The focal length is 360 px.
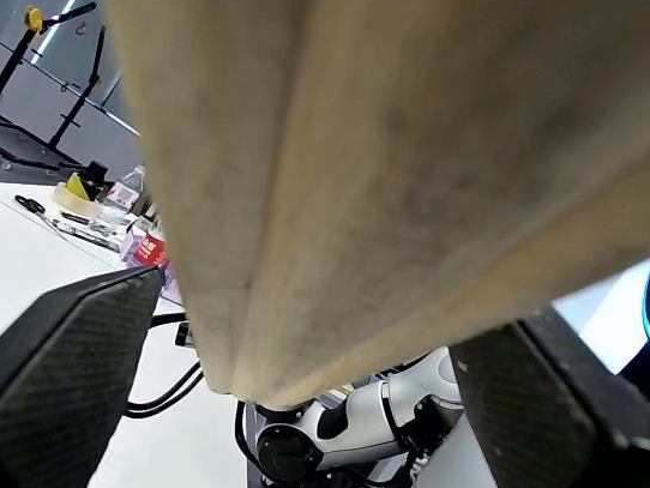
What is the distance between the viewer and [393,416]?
15.59 inches

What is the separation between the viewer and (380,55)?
3.1cm

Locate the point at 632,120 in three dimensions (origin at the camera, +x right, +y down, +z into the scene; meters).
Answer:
(0.027, -0.011, 0.034)

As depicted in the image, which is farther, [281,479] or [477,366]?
[281,479]

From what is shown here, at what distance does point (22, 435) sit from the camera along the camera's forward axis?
0.048 m

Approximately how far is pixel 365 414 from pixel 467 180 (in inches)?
16.59

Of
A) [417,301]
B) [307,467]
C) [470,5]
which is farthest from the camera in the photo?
[307,467]

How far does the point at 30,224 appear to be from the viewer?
2.516 feet

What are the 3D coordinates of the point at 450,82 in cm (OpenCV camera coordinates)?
(1.1, -1.4, 3.2)

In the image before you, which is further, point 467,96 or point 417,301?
point 417,301

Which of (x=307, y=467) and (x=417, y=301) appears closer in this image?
(x=417, y=301)

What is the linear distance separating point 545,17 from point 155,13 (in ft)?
0.104

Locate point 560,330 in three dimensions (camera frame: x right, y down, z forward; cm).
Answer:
(4.0, 1.5, 6.3)

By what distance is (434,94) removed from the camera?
1.28 inches

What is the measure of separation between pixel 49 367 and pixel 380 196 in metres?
0.058

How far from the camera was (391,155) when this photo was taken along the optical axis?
3.7 centimetres

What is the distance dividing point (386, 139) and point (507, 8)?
0.013 m

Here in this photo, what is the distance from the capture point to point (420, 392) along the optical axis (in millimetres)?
392

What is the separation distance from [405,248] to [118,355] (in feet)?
0.220

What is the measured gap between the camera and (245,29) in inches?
1.18

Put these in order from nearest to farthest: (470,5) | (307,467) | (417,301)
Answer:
(470,5)
(417,301)
(307,467)

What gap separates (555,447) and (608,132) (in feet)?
0.149

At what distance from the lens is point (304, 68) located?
0.104 ft
